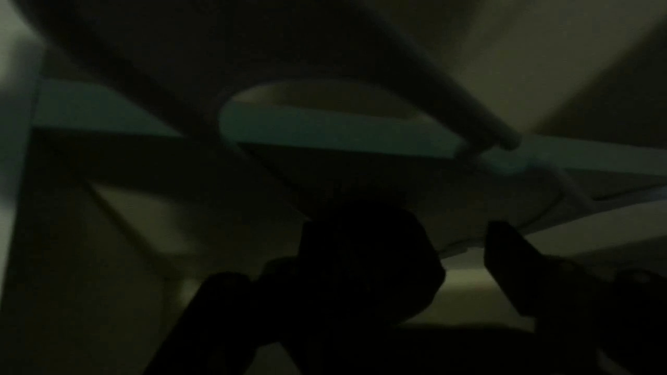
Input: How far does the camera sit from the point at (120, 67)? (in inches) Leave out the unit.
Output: 2.4
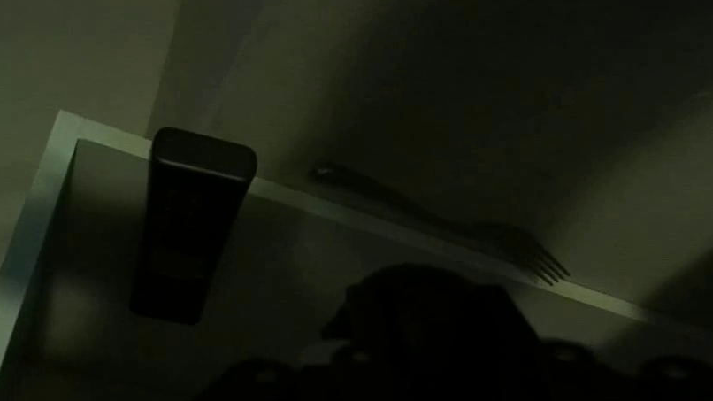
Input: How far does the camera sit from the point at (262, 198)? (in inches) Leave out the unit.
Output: 14.7
